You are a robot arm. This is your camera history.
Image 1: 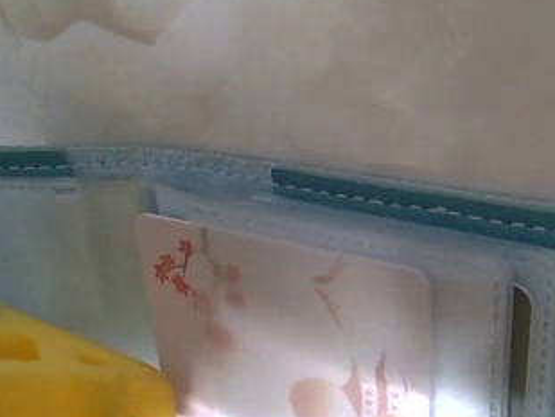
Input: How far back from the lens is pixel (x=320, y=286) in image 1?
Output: 107 mm
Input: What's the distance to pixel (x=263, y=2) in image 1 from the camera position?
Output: 106 mm
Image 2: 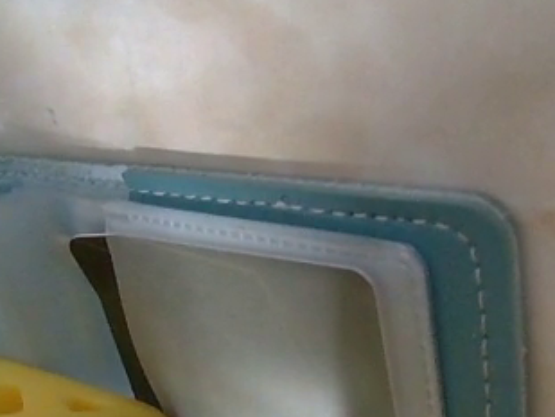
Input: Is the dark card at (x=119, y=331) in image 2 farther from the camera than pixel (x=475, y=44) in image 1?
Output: yes
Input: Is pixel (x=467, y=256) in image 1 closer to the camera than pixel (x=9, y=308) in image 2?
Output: yes
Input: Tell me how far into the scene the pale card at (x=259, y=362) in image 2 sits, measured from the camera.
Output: 98 mm
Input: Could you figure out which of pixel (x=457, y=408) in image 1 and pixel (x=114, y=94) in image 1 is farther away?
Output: pixel (x=114, y=94) in image 1
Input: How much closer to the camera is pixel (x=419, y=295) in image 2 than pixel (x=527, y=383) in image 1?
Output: 20 mm
